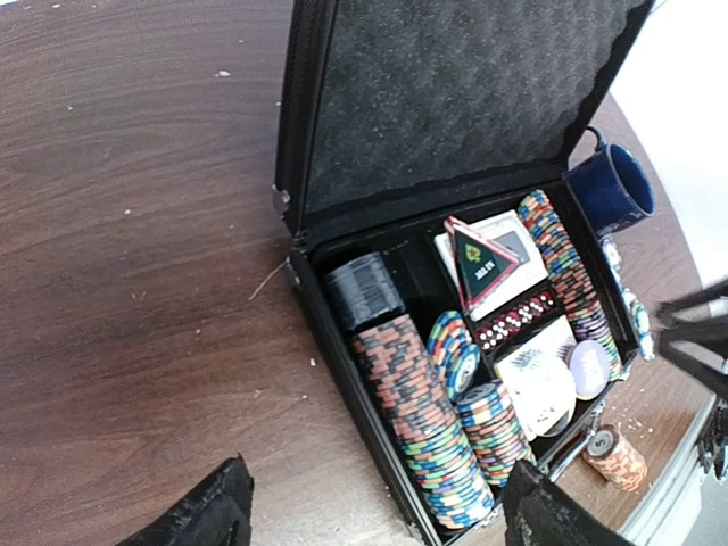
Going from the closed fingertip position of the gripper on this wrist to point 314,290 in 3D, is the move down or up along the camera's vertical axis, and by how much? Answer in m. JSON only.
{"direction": "up", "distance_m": 0.049}

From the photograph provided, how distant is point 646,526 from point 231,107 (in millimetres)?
605

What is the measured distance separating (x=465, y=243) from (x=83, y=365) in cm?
25.8

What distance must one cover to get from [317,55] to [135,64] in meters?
0.220

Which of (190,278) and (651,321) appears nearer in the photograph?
(190,278)

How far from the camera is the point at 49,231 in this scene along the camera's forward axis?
17.9 cm

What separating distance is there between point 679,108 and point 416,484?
0.817 meters

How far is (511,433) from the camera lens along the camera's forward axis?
0.217 metres

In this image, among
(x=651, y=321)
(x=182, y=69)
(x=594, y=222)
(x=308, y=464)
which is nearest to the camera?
(x=308, y=464)

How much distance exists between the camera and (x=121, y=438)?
0.168 meters

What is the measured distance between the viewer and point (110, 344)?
18.1 cm

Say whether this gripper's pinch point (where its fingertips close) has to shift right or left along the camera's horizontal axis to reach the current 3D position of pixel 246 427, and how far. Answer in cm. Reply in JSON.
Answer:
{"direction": "left", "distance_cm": 7.4}

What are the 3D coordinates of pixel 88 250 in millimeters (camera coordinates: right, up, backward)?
(-174, 20, -188)

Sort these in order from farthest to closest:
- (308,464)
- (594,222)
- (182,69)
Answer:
(594,222)
(182,69)
(308,464)

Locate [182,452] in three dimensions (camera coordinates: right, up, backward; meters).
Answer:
(-0.106, -0.093, -0.181)

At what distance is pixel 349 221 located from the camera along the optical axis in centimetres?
22.1

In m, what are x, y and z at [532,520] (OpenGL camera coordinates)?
(0.037, -0.055, -0.072)

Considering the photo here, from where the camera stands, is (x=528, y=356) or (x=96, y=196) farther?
(x=528, y=356)

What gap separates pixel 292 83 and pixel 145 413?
18.6 centimetres

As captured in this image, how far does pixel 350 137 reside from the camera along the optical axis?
18.9cm

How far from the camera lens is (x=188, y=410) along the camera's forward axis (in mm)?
189

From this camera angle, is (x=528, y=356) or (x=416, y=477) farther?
(x=528, y=356)

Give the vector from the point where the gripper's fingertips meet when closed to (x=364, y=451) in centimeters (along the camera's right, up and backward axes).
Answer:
(-0.7, -5.1, -13.0)

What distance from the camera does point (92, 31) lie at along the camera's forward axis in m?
0.223

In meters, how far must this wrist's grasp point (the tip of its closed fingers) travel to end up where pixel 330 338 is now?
0.117

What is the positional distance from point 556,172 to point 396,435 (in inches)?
11.49

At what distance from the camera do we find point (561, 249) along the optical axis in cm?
29.7
